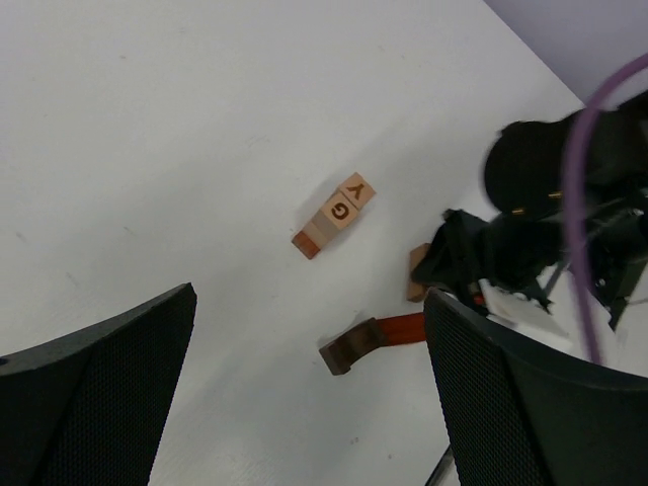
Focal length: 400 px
Q1. What is the distance between the camera and the arched block at (x=349, y=349)? [inches]
A1. 15.7

Q2. What is the distance between the camera and pixel (x=205, y=438)? [inches]
A2. 13.5

Q3. What is the distance between the camera and pixel (x=71, y=330)? [inches]
A3. 13.2

Q4. What is the distance between the camera and pixel (x=615, y=197)? [inches]
A4. 9.0

Q5. What is the distance between the camera and pixel (x=624, y=252)? [inches]
A5. 22.1

Q6. What is the distance between the camera and pixel (x=438, y=339)? [inches]
A6. 5.0

Q7. Estimate depth: pixel (x=510, y=382). [inches]
A7. 3.1

